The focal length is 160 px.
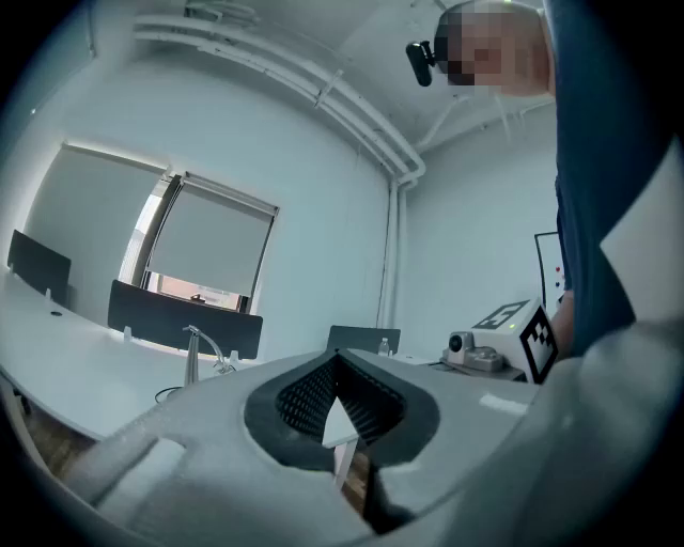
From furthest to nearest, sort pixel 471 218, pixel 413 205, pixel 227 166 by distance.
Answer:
pixel 413 205, pixel 471 218, pixel 227 166

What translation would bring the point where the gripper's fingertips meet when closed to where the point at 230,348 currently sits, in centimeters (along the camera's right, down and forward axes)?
(-56.6, 33.7, 56.6)

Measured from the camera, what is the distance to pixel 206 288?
1070 mm

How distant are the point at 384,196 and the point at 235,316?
6.171 feet

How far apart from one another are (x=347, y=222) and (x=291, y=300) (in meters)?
0.818

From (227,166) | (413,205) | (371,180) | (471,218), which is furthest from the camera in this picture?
(413,205)

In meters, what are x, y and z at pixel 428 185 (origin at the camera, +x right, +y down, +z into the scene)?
(1.104, -1.099, 1.760)

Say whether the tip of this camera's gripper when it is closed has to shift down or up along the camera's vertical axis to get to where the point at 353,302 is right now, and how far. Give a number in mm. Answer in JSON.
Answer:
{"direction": "down", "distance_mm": 206}

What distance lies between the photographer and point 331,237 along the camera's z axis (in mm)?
1256

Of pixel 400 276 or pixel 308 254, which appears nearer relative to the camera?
pixel 308 254

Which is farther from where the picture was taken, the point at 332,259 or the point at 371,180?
the point at 371,180

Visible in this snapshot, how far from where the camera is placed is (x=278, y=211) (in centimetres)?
114.4

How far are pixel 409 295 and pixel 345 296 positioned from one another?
2.440 ft

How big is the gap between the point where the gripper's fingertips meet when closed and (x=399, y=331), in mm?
1501

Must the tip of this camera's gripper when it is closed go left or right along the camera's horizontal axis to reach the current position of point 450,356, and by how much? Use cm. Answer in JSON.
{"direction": "right", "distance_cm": 10.5}

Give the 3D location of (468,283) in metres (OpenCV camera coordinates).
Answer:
(1.132, 0.106, 1.213)

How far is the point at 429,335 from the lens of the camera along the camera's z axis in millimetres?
1330

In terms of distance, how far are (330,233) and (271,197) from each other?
518 mm

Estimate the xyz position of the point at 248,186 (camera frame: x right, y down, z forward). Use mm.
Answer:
(-633, -586, 942)

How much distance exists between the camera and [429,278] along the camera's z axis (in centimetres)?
149.6

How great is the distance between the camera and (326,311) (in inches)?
45.52

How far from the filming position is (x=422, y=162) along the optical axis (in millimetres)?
1570

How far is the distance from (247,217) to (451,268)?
5.883 feet

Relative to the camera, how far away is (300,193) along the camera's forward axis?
113.2cm

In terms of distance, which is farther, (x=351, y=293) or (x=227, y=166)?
(x=351, y=293)

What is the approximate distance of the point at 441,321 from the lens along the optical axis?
1294mm

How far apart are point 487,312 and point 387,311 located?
87.5cm
